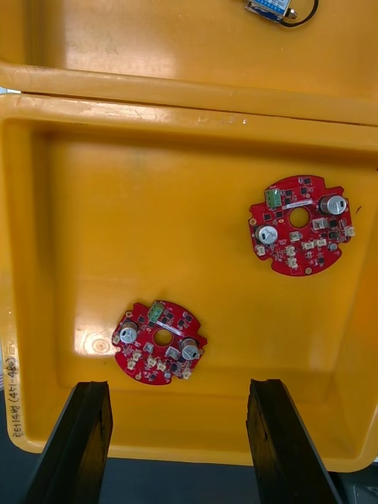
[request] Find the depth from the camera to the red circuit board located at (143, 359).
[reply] 315 mm.
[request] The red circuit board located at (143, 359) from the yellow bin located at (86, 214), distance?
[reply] 156 mm.
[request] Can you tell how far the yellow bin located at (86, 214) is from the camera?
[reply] 283 mm.
